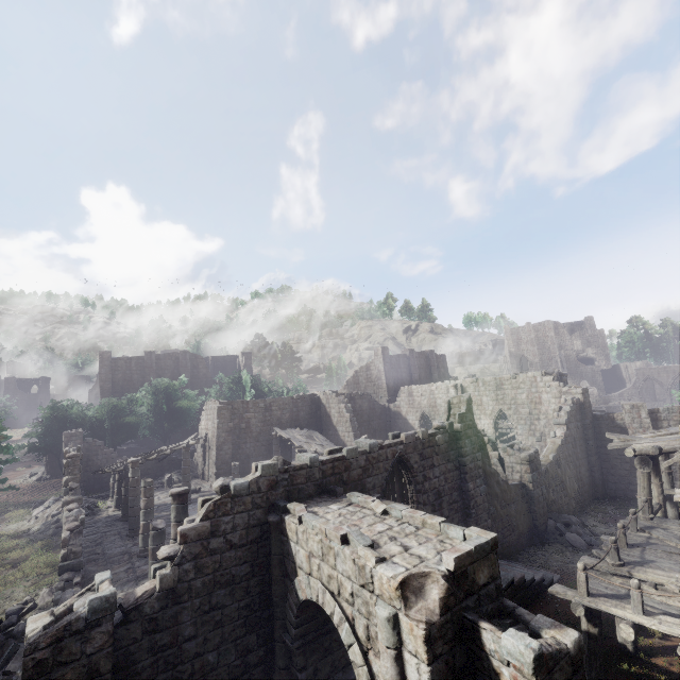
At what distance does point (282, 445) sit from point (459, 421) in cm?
2021

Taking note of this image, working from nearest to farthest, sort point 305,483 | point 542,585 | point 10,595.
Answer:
point 305,483 < point 542,585 < point 10,595

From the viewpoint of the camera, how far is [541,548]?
16.6 meters

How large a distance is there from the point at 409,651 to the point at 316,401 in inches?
1148

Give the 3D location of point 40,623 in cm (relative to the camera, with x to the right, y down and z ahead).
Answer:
(-601, 569, 683)

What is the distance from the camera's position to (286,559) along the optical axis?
884 cm

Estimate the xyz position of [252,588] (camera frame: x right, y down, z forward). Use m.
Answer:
(-2.29, 6.49, 8.90)

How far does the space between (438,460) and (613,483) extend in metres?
18.6

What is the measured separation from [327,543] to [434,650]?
274 cm

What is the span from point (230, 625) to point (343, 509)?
12.7 feet

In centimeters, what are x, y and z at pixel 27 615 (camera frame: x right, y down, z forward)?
(-1149, 1012, 1248)

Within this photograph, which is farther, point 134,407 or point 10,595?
point 134,407

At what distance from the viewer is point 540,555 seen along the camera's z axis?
1606 cm

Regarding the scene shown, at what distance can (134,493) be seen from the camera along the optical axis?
18562 mm

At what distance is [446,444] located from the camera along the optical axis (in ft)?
48.6

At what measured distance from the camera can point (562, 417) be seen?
23.2 meters

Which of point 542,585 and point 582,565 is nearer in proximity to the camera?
point 582,565

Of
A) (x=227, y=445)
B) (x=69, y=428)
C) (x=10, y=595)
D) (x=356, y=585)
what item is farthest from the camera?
(x=69, y=428)

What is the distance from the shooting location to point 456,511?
14.4 m

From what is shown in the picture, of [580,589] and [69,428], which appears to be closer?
[580,589]

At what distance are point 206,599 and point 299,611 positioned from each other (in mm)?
2251

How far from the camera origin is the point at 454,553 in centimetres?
571

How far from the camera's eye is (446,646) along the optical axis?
5211 mm
